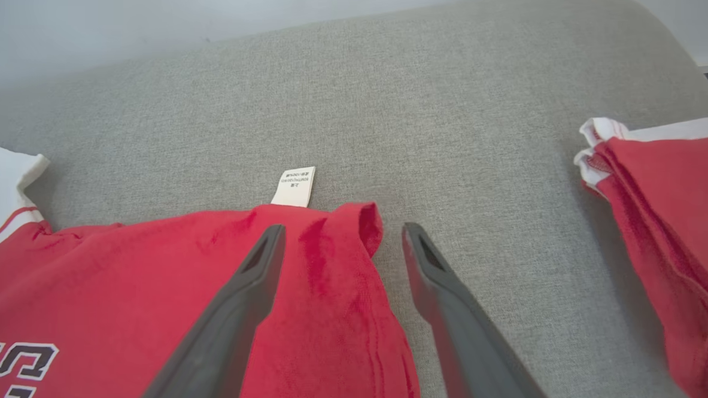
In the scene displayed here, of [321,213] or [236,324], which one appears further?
[321,213]

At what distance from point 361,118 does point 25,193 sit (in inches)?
11.31

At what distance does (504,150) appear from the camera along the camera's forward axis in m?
0.211

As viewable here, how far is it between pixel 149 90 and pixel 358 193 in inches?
9.03

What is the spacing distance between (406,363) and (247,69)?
0.271 m

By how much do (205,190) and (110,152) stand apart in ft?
0.343

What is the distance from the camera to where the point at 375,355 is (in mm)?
151

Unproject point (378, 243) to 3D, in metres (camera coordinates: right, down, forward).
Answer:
(0.015, 0.027, 0.179)

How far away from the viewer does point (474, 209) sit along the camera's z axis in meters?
0.194

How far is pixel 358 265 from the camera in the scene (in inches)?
6.47

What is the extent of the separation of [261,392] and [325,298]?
62 mm

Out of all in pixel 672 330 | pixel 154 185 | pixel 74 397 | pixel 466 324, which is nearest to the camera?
pixel 466 324

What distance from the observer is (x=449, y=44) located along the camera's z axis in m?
0.266

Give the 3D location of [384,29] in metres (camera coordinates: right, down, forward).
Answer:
(0.028, -0.158, 0.287)

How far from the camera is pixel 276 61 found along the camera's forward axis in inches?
10.93

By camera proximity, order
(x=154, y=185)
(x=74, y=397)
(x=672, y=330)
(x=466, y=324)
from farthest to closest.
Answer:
(x=154, y=185), (x=74, y=397), (x=672, y=330), (x=466, y=324)

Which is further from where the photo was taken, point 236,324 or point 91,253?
point 91,253

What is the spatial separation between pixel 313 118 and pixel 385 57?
8.7 cm

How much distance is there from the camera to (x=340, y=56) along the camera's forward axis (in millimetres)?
271

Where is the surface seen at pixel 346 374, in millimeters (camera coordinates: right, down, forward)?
(-4, 95, 151)

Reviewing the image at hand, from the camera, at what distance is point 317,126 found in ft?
0.768

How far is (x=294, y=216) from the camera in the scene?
0.605 feet

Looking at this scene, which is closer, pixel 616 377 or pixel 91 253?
pixel 616 377
